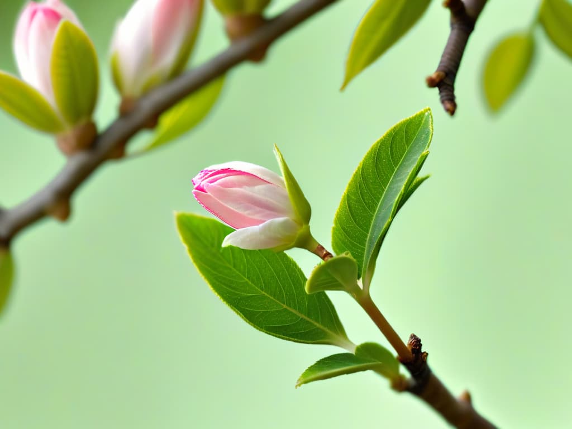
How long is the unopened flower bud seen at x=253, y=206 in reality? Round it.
3cm
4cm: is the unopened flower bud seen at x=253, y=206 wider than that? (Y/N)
N
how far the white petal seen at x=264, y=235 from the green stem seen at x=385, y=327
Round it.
3cm
